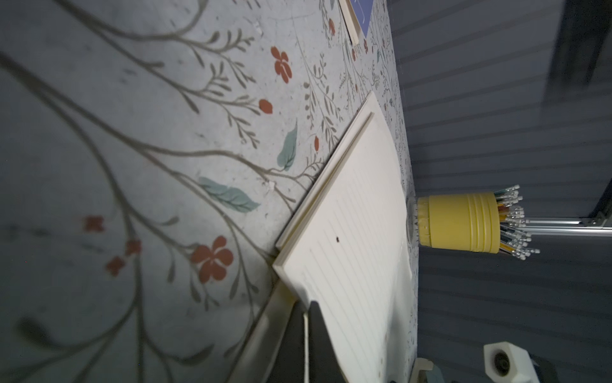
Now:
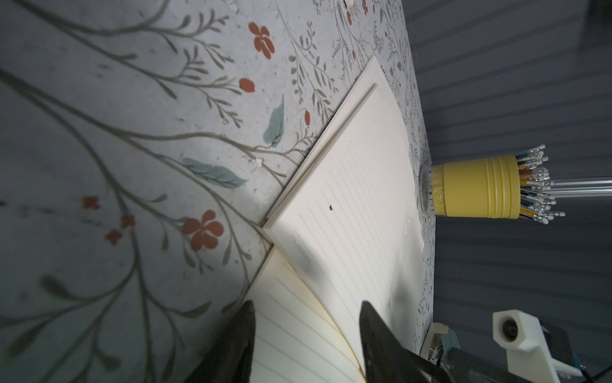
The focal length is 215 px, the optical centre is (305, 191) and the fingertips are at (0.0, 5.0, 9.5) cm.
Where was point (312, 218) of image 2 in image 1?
[320, 251]
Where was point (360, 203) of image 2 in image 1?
[362, 232]
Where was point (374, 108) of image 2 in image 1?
[372, 140]
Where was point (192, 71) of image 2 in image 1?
[216, 87]
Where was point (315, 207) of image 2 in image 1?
[323, 239]
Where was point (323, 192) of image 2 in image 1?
[331, 223]
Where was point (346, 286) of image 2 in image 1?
[350, 322]
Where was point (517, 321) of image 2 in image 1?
[508, 354]
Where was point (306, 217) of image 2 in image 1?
[315, 250]
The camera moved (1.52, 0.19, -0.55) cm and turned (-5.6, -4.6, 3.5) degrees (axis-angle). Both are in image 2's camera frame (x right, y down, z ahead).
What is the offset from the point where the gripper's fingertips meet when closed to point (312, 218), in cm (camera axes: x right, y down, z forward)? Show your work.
In image 1: (320, 251)
Lens distortion: small
Corrected for the turn = (320, 251) rotated by (5.6, 4.6, -3.5) degrees = (340, 228)
Parallax in x = 340 - 312 = 28 px
Pixels from centre = 340 - 305 = 35 px
Depth = (focal length × move right - pixels from centre × move ahead) / parallax = (215 × 1.52 - 35 × (-0.55)) / 28 = (326.8 - (-19.25)) / 28 = 346.05 / 28 = 12.4 cm
Right of the camera = (x - centre x) × depth / focal length = (312 - 305) × 12.4 / 215 = 0.4 cm
Down from the camera = (y - centre y) × depth / focal length = (218 - 191) × 12.4 / 215 = 1.6 cm
Offset = (right, down, depth) - fingertips = (0.4, 1.6, 12.4) - (0.0, 5.0, 9.5) = (0.4, -3.4, 2.9) cm
Between the fingers? no
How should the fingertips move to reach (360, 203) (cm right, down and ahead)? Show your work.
In image 1: (362, 232)
Lens distortion: small
Corrected for the turn = (362, 232) rotated by (5.6, 4.6, -3.5) degrees = (382, 207)
Parallax in x = 382 - 360 = 22 px
Pixels from centre = 382 - 305 = 77 px
Depth = (focal length × move right - pixels from centre × move ahead) / parallax = (215 × 1.52 - 77 × (-0.55)) / 22 = (326.8 - (-42.35)) / 22 = 369.15 / 22 = 16.8 cm
Right of the camera = (x - centre x) × depth / focal length = (360 - 305) × 16.8 / 215 = 4.3 cm
Down from the camera = (y - centre y) × depth / focal length = (203 - 191) × 16.8 / 215 = 0.9 cm
Offset = (right, down, depth) - fingertips = (4.3, 0.9, 16.8) - (0.0, 5.0, 9.5) = (4.3, -4.1, 7.3) cm
Between the fingers? no
